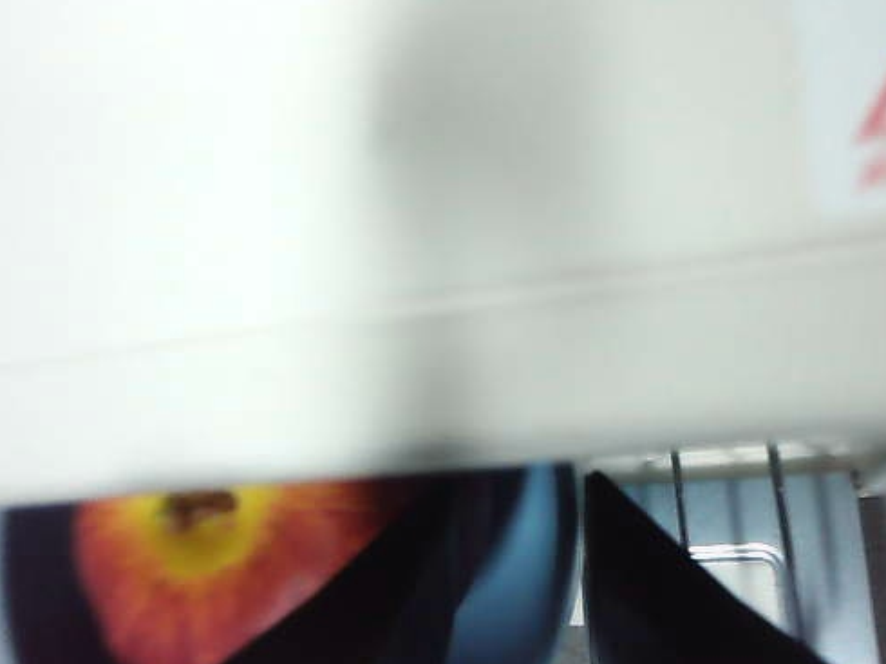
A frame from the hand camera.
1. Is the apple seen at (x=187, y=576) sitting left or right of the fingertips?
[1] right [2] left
2
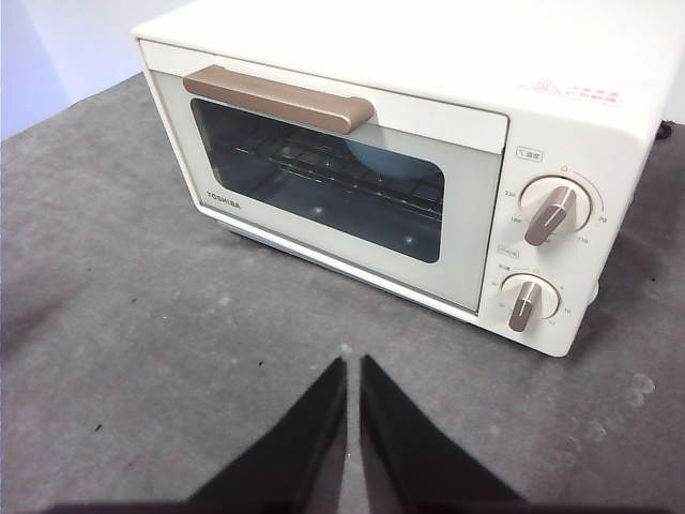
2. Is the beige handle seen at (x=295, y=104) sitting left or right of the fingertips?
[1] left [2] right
1
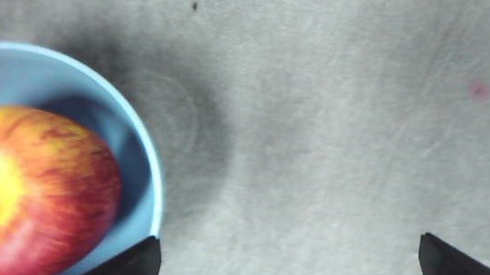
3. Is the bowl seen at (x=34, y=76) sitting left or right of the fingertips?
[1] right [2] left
2
